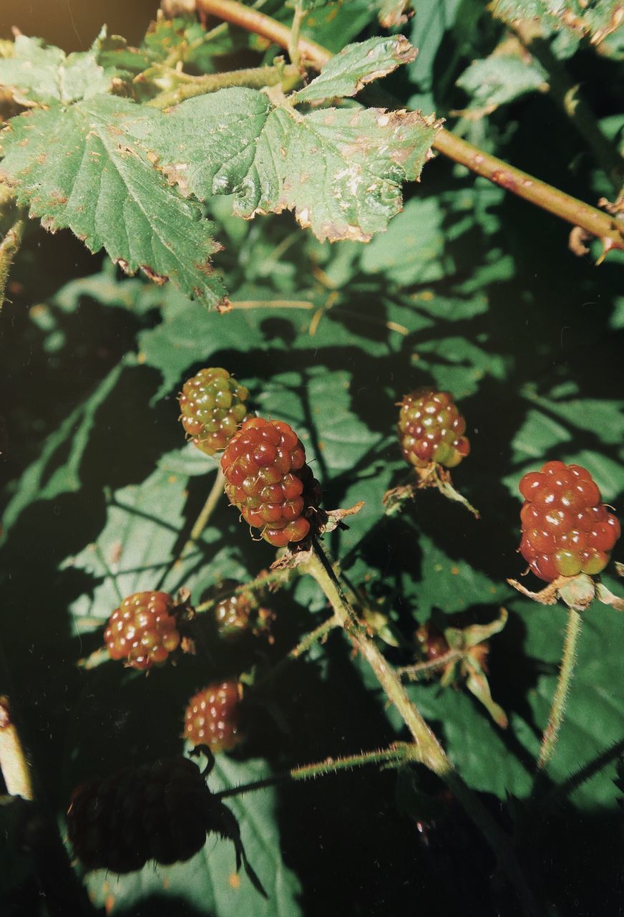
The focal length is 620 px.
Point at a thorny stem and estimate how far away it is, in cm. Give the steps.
Location: (326, 768)
Endpoints: (216, 793), (411, 749)
Size in pixels = √((411 - 216)² + (793 - 749)²) = 200 px
Real size ≈ 3.3 cm
Depth = focal length · real size / size in pixels = 620 · 3.3 / 200 = 10.2 cm
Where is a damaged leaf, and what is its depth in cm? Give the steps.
Location: (299, 160)
Endpoints: (162, 144), (420, 172)
Size in pixels = √((420 - 162)² + (172 - 144)²) = 260 px
Real size ≈ 4.1 cm
Depth = focal length · real size / size in pixels = 620 · 4.1 / 260 = 9.8 cm
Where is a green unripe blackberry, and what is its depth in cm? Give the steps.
Location: (212, 409)
Endpoints: (208, 455), (216, 367)
Size in pixels = √((216 - 208)² + (455 - 367)²) = 88 px
Real size ≈ 1.5 cm
Depth = focal length · real size / size in pixels = 620 · 1.5 / 88 = 10.6 cm
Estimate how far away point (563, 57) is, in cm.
12.8
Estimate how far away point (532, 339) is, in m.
0.15
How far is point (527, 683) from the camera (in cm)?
12.8
